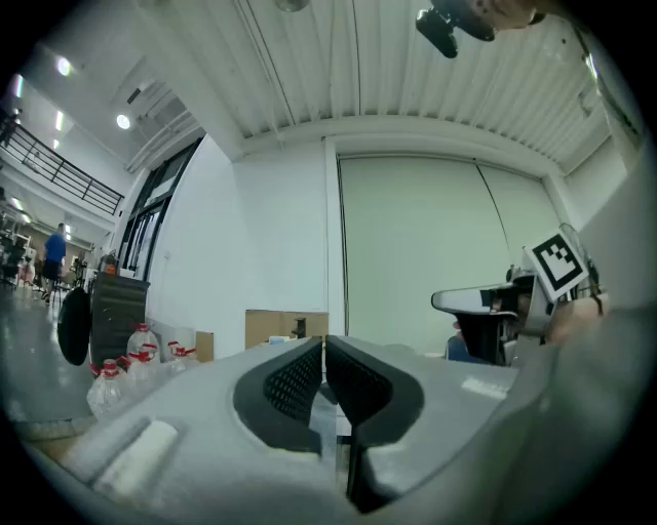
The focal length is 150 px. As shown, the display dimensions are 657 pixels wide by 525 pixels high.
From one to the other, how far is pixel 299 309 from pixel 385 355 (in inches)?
39.66

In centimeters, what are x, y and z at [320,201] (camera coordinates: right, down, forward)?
(-5.0, -48.9, 122.1)

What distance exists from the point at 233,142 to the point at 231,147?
0.210 feet

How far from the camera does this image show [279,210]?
1.257 metres

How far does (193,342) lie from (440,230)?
94.73 inches

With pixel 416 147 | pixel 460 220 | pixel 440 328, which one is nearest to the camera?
pixel 440 328

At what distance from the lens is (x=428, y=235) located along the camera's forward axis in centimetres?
121.0

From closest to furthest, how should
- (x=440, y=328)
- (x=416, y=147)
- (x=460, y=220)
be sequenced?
(x=440, y=328)
(x=460, y=220)
(x=416, y=147)

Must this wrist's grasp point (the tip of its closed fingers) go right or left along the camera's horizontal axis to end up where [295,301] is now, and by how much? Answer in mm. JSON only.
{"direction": "left", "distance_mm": 226}

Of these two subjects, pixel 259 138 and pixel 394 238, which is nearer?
pixel 394 238

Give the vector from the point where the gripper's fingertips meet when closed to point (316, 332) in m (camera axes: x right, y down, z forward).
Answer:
(-0.072, 0.397, 0.809)

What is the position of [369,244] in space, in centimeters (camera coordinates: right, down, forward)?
(35.1, -13.9, 126.4)

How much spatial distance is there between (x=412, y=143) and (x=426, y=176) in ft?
1.374

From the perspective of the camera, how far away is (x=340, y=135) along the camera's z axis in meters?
1.367

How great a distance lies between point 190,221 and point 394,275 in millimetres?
2232

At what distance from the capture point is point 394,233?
1.257m

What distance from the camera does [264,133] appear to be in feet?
4.748

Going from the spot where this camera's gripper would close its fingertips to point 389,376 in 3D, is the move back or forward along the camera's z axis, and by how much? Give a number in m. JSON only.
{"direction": "back", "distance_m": 0.055}

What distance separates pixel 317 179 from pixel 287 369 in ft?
4.756

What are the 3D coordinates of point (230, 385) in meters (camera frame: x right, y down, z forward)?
(-0.039, 0.050, 0.047)

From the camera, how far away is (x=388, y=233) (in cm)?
126.5

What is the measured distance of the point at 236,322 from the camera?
105.7 cm

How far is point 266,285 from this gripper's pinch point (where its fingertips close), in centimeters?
109.5

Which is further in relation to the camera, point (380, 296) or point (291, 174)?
point (291, 174)

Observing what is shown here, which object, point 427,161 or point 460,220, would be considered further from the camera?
point 427,161

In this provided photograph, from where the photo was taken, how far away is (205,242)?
1.312 metres

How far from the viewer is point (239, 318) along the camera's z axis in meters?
1.061
